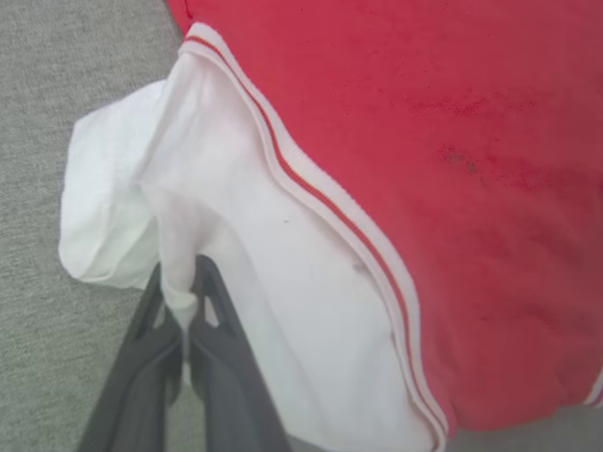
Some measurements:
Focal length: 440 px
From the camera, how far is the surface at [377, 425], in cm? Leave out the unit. 14.8
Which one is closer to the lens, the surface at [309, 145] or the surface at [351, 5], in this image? surface at [309, 145]
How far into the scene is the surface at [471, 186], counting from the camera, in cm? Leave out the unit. 18.4
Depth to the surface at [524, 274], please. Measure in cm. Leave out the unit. 17.9
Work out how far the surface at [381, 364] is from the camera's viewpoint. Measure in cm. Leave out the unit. 15.1
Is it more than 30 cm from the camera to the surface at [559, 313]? no
